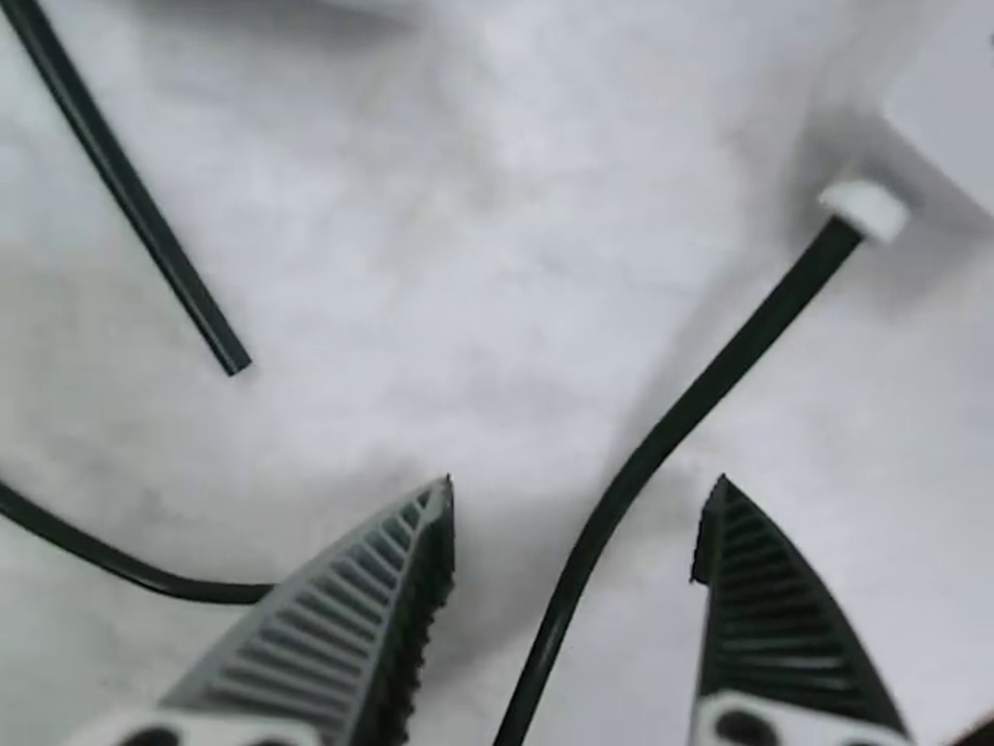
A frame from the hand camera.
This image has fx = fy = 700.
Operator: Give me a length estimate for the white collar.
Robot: approximately 1.2 cm
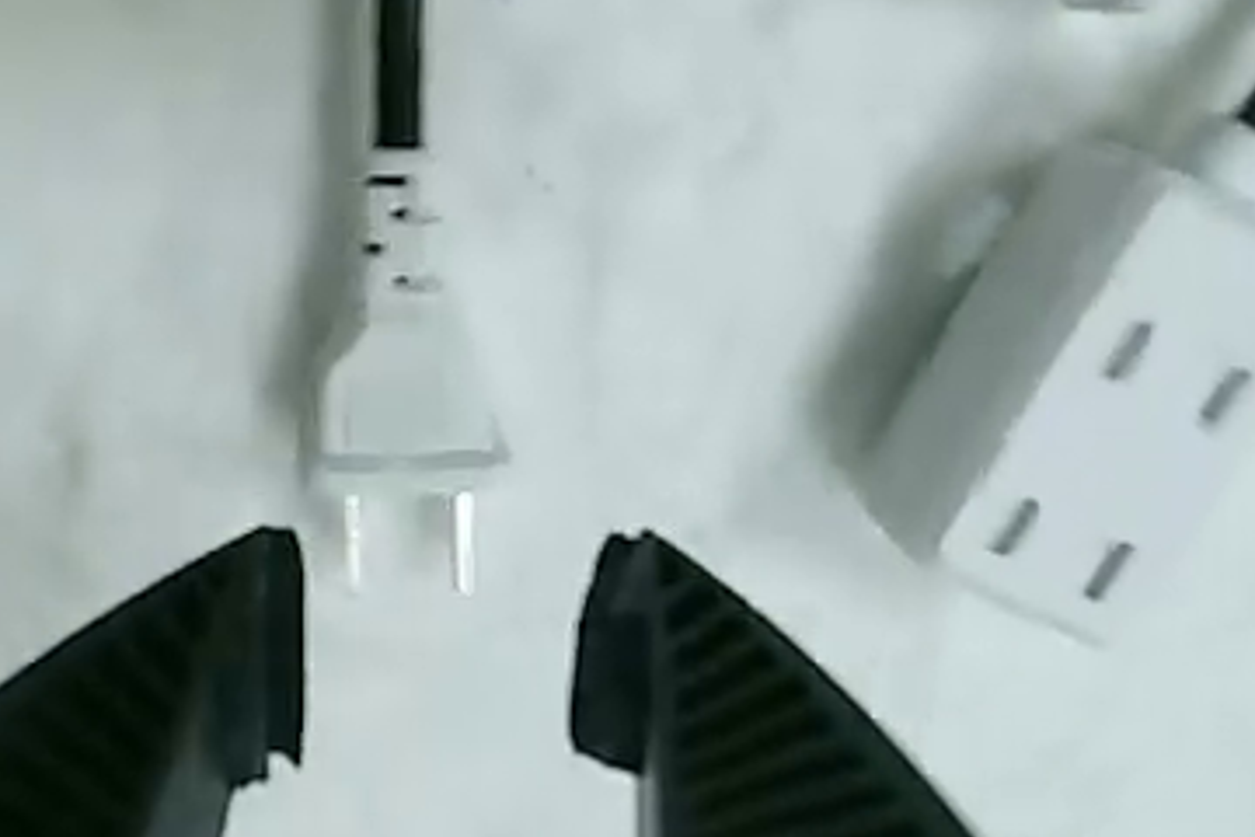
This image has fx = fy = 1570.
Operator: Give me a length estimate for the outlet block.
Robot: approximately 4.5 cm
